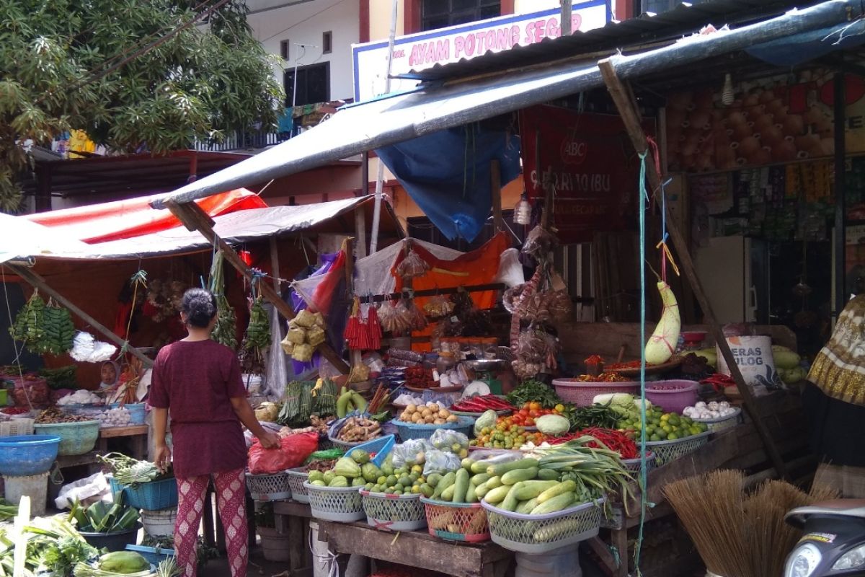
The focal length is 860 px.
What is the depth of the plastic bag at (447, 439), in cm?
553.1
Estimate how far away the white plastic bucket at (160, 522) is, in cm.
637.5
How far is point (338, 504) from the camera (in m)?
5.375
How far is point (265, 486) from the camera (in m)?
6.215
